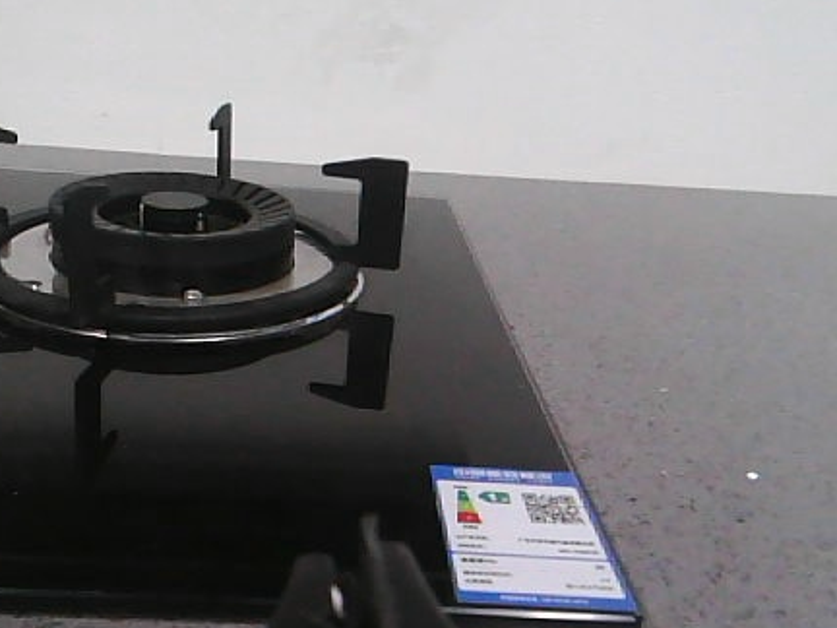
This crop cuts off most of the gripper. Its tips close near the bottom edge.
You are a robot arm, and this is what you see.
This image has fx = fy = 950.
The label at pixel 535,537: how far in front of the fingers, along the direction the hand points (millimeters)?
132
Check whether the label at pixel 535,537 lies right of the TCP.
Yes.
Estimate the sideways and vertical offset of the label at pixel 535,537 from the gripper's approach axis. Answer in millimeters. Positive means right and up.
(51, -66)
